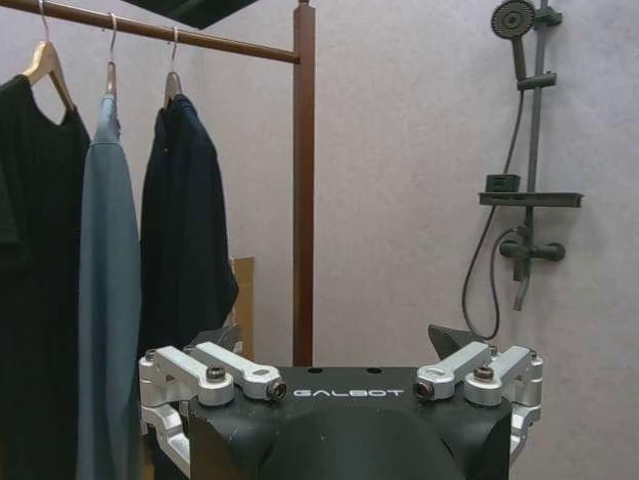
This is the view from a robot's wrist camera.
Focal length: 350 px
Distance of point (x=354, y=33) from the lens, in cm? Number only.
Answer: 140.1
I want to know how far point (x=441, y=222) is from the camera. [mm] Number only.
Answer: 1237
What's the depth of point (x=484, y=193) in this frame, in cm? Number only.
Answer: 104.5
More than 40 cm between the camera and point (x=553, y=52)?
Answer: Yes
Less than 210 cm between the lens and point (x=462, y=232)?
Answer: Yes
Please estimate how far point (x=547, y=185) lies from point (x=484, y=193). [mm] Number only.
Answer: 179
